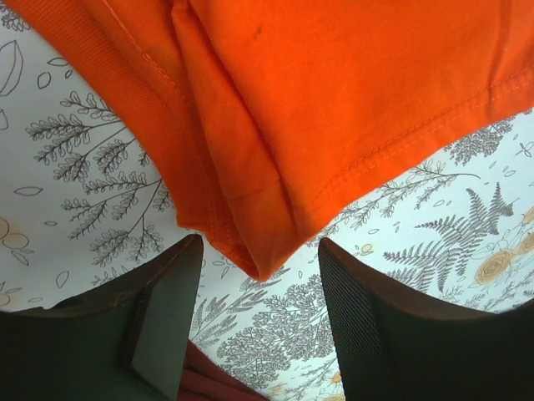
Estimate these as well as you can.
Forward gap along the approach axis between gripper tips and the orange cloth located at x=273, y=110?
Roughly 0.7 in ahead of the tips.
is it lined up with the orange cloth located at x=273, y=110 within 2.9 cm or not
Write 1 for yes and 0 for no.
0
